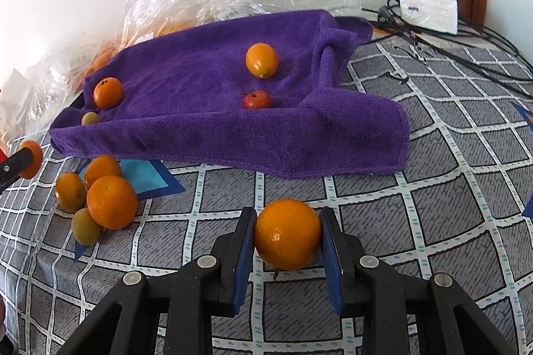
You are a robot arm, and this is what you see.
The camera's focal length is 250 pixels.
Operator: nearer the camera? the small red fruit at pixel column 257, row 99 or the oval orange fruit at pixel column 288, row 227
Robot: The oval orange fruit
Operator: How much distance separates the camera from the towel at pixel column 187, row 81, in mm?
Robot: 253 mm
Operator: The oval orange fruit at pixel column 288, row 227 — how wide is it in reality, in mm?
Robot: 28 mm
